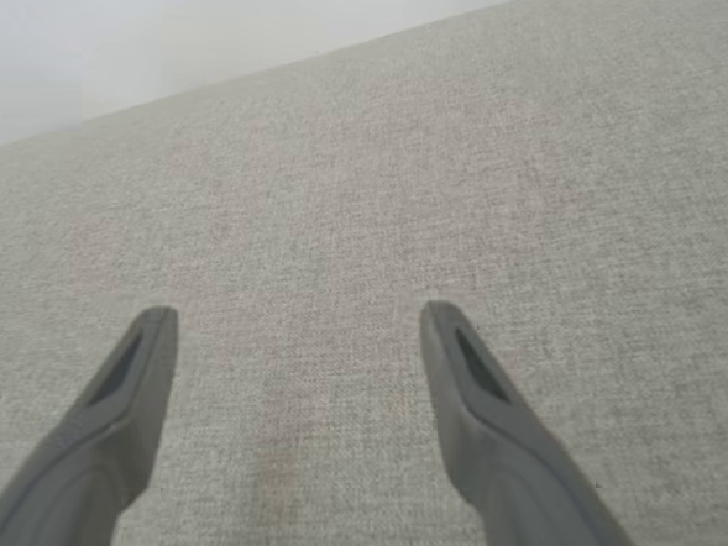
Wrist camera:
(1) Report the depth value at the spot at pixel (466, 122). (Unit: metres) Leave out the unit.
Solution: 0.234
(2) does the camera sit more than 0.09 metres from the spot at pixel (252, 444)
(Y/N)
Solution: Y
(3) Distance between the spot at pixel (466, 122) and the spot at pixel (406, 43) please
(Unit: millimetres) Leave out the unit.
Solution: 105
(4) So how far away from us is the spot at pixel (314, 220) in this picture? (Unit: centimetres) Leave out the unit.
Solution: 21.0
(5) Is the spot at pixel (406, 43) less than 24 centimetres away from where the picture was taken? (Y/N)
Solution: N
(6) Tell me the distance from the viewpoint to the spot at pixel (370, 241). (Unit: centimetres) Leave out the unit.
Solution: 19.3
